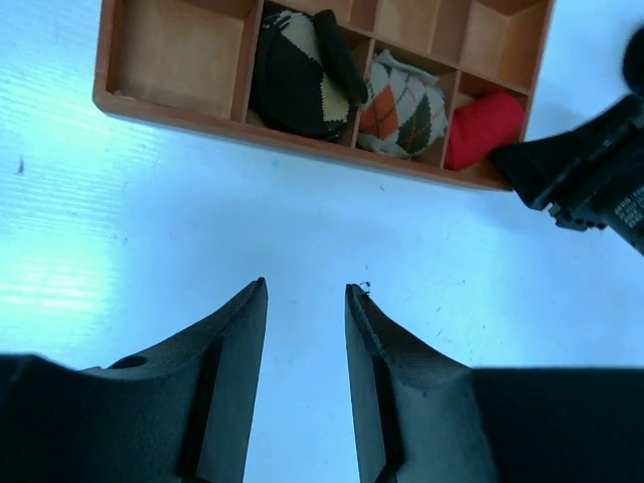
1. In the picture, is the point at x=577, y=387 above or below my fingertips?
below
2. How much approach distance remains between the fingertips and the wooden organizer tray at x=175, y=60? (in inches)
7.8
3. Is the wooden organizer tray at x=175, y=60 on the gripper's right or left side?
left
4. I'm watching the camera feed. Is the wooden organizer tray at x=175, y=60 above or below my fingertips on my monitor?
above
